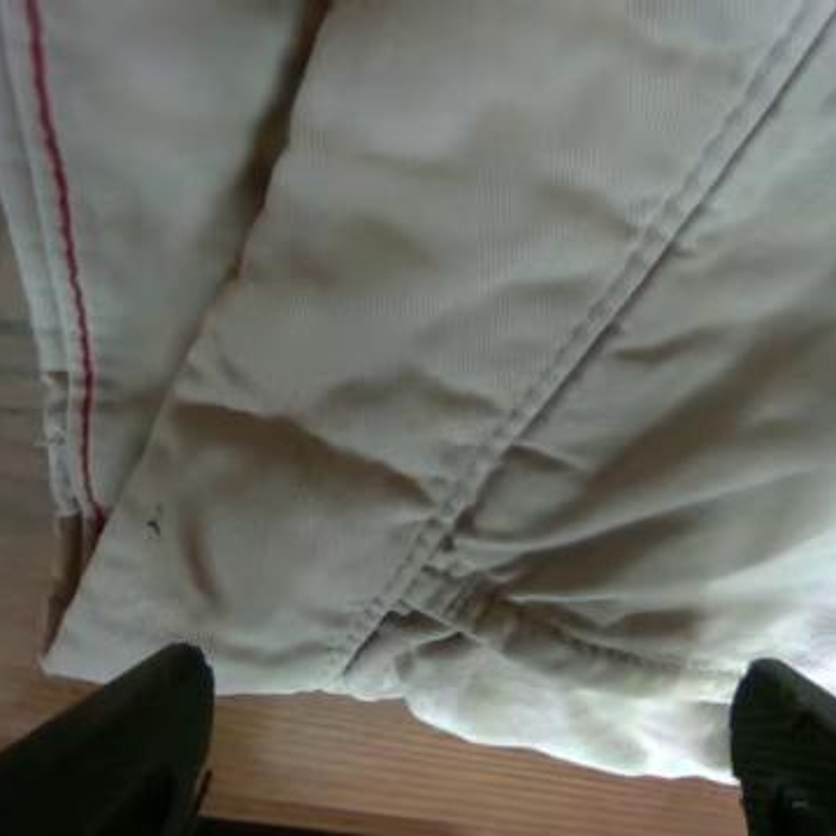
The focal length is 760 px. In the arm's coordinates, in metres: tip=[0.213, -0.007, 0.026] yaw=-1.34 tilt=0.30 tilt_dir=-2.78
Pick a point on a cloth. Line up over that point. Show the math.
Cloth: pixel (669, 368)
Where the gripper would land: (468, 577)
Error right in the image: about 0.025 m
Error up in the image: about 0.031 m
Image right, in the arm's axes = (cos(yaw), sin(yaw)) = (cos(-1.34), sin(-1.34)) = (0.229, -0.973)
Image up, in the arm's axes = (-sin(yaw), cos(yaw)) = (0.973, 0.229)
Move = error right * image right + error up * image up = 0.025 * (0.229, -0.973) + 0.031 * (0.973, 0.229) = (0.036, -0.017) m
Goal = tip + move = (0.213, -0.007) + (0.036, -0.017) = (0.249, -0.024) m
Distance to move = sqrt(0.036^2 + (-0.017)^2) = 0.040 m
Lined up to begin with (within 0.02 m)? 0.040 >= 0.02, so no
